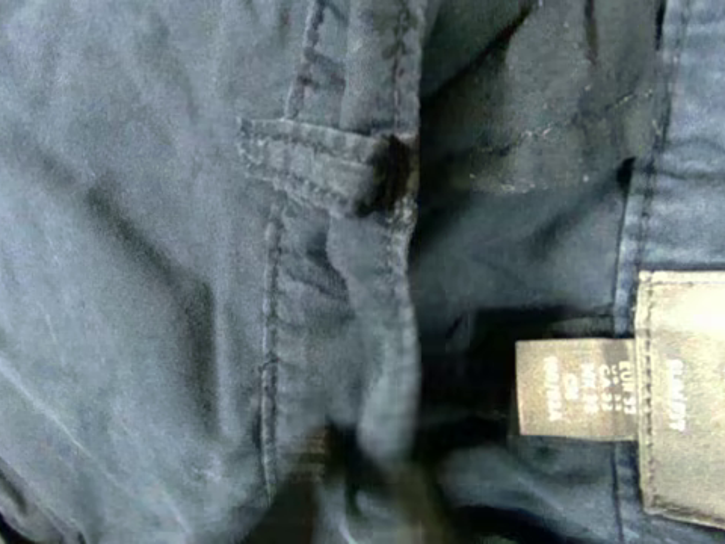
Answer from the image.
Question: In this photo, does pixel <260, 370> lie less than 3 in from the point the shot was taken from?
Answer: no

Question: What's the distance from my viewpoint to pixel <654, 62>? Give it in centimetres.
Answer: Depth: 8.1 cm.

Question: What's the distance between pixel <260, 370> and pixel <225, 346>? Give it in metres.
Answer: Looks like 0.012 m.

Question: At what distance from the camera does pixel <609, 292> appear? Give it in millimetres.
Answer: 88 mm from the camera.

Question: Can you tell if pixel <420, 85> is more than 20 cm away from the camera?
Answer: no

